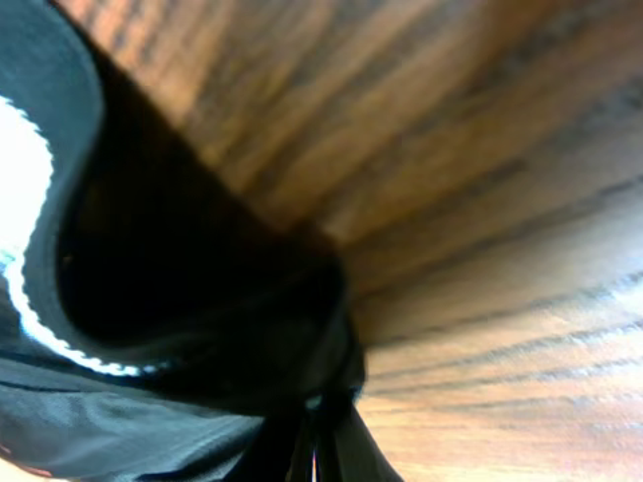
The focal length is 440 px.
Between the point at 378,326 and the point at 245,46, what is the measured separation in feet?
0.161

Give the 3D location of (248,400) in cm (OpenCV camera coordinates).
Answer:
(-1.3, 2.7, 7.4)

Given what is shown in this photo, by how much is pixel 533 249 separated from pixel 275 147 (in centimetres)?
3.2

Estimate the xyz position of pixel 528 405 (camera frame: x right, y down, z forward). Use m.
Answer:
(0.037, 0.030, 0.079)

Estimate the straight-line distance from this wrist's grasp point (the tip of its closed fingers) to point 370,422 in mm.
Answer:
27

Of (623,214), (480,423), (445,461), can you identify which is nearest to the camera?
(623,214)

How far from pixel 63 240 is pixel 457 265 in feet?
0.180

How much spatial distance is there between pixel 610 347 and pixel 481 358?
18 mm

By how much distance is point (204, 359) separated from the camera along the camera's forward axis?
71 millimetres

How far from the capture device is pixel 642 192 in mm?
40

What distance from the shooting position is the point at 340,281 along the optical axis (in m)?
0.065

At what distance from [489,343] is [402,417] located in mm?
44

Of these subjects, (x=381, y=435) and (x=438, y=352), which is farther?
(x=381, y=435)

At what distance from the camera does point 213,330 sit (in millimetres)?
68

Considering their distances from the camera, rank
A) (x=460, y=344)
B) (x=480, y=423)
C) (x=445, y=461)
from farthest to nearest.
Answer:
(x=445, y=461)
(x=480, y=423)
(x=460, y=344)

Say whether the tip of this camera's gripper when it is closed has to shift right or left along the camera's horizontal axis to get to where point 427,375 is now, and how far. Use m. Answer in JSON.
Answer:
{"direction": "right", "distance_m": 0.022}

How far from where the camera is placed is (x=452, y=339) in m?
0.070

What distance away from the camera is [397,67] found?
0.038 meters

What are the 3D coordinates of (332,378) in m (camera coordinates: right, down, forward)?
(0.002, 0.025, 0.079)

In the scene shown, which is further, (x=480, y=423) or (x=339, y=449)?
(x=480, y=423)

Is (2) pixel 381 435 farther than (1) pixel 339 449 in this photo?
Yes

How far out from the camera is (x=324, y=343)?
71mm

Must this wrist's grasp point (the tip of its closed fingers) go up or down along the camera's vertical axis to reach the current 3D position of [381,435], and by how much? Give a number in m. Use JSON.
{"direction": "down", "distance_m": 0.019}

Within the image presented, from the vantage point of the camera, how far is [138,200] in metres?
0.065

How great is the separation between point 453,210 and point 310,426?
4.4 centimetres

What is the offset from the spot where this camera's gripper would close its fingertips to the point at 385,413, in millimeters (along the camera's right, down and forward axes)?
(17, 7, 10)

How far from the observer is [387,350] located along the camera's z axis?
79 mm
